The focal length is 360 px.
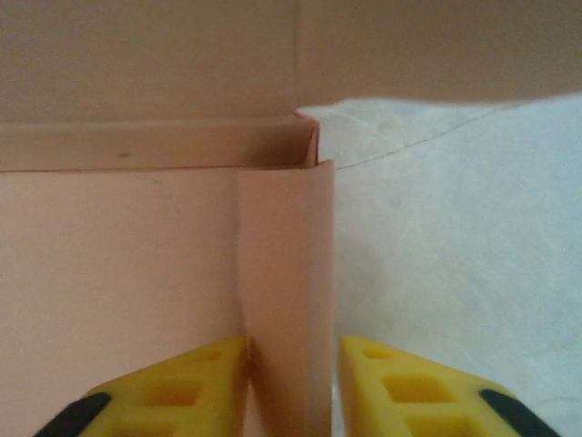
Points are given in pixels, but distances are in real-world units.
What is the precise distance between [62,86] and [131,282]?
5.6 cm

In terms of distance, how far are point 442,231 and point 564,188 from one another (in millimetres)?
36

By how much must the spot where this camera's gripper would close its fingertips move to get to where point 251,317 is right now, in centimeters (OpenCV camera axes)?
(-1.1, -0.9, 0.4)

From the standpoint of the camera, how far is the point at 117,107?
9.5 centimetres

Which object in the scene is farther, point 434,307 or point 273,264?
point 434,307

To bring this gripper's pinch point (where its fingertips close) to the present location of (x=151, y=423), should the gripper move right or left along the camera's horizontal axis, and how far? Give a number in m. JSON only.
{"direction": "left", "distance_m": 0.024}

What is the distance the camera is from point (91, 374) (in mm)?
107

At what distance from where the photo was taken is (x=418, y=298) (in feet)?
0.341

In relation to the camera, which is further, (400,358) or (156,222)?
(156,222)

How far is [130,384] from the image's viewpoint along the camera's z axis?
0.067 m

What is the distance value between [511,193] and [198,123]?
0.089m

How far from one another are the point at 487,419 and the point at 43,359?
0.117 metres

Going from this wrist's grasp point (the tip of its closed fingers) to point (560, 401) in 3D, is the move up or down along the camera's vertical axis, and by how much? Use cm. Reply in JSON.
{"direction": "down", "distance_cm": 2.1}

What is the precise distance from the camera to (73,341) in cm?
10.5

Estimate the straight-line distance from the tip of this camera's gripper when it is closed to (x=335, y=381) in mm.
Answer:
24

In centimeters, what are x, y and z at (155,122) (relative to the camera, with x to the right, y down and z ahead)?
(-3.5, -2.6, 9.5)

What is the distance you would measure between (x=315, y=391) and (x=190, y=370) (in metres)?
0.027

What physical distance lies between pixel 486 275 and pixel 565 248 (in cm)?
2.4

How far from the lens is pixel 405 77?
94mm

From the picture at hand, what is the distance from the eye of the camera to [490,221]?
101 mm

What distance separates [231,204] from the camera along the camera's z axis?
0.323ft

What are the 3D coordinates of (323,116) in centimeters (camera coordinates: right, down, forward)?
(1.0, -2.8, 9.7)

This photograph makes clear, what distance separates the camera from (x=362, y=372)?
7.0 cm

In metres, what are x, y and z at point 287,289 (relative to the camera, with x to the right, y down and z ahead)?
(0.000, 0.015, 0.078)

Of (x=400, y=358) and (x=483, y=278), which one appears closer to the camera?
(x=400, y=358)
